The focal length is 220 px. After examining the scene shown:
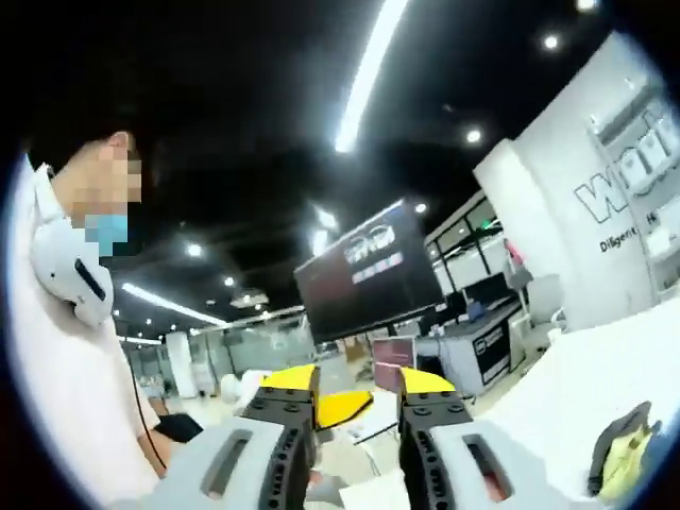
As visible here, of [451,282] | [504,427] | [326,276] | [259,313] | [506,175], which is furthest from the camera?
[259,313]

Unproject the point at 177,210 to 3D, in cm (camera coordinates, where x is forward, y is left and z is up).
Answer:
(195.1, 200.8, 63.5)

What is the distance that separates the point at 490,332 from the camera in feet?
6.49

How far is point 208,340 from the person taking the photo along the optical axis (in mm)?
5253

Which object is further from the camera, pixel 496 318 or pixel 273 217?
pixel 273 217

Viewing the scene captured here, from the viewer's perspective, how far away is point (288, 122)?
160.2 centimetres

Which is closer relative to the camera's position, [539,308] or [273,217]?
[539,308]

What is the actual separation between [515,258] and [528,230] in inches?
14.80

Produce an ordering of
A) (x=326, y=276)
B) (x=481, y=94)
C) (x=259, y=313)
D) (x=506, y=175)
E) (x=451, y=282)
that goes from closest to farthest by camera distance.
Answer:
(x=326, y=276) → (x=481, y=94) → (x=506, y=175) → (x=451, y=282) → (x=259, y=313)

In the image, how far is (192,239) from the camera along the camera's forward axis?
97.97 inches

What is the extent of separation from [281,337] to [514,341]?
18.217ft

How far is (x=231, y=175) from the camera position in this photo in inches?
74.78

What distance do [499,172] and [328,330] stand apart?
2651mm

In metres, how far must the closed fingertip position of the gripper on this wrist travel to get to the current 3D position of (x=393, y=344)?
0.71

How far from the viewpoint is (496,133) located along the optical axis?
2.14 meters

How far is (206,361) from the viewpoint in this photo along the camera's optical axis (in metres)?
5.11

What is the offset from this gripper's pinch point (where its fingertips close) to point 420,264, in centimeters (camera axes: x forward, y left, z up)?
(51.0, -18.5, 6.1)

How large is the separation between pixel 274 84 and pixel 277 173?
1006 mm

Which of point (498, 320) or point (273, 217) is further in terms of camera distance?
point (273, 217)

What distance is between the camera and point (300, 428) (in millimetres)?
60

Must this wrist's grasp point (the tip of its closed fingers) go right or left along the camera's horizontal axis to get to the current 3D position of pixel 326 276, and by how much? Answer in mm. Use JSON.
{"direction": "left", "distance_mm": 115}

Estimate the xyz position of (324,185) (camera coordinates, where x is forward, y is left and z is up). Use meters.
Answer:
(2.516, 0.331, 0.950)

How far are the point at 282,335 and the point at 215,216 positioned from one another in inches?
171.21

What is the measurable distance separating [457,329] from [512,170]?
6.562 ft

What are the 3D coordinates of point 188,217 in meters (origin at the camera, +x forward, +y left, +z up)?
(2.120, 1.962, 0.584)

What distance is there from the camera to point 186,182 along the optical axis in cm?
169.0

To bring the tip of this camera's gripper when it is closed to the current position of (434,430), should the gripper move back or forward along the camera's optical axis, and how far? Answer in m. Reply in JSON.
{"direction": "back", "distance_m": 0.073}
